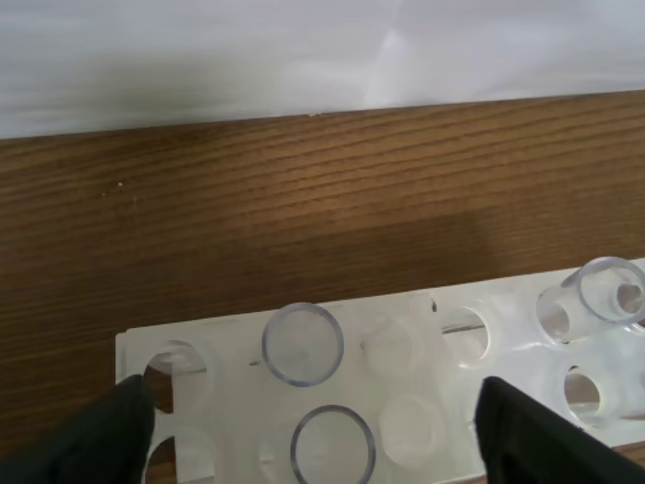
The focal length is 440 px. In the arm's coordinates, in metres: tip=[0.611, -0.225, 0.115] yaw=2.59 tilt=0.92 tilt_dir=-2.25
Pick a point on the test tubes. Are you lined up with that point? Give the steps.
Test tubes: pixel (300, 340)
Spot straight below the gripper: (301, 413)
Offset right in the image ≈ -0.002 m
Offset up in the image ≈ 0.020 m
Image right, in the arm's axes = (cos(yaw), sin(yaw)) = (cos(2.59), sin(2.59)) = (-0.852, 0.524)
Image up, in the arm's axes = (-sin(yaw), cos(yaw)) = (-0.524, -0.852)
Move = offset right × image right + offset up × image up = -0.002 × (-0.852, 0.524) + 0.020 × (-0.524, -0.852) = (-0.009, -0.018) m
Goal = tip + move = (0.611, -0.225) + (-0.009, -0.018) = (0.602, -0.243) m
Distance to move = √((-0.009)² + (-0.018)²) = 0.02012 m
Lined up (within 0.02 m)? 0.02012 ≥ 0.02, so no
